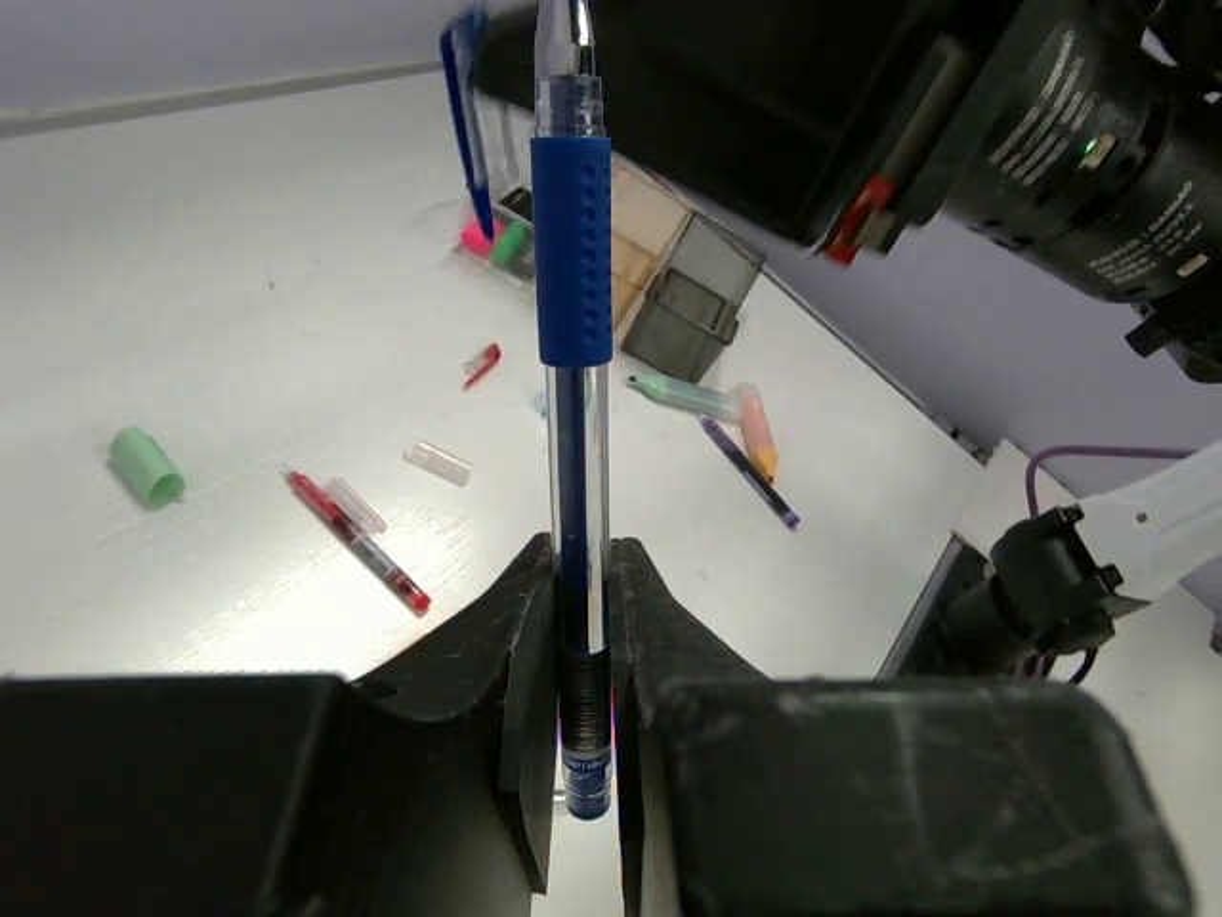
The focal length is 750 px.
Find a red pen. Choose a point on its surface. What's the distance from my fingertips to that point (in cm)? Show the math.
Where the fingertips would meet: at (587, 550), depth ≈ 14.9 cm
Red pen: at (312, 495), depth ≈ 44.1 cm
Forward = object depth - fingertip depth = 44.1 - 14.9 = 29.2 cm
Right of the fingertips ≈ -17.5 cm
Down from the fingertips ≈ -0.1 cm
Straight-line distance = sqrt(forward^2 + right^2 + down^2) = sqrt(29.2^2 + (-17.5)^2 + (-0.1)^2) = 34.0 cm
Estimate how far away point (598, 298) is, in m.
0.095
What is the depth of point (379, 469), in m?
0.476
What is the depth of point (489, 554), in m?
0.472
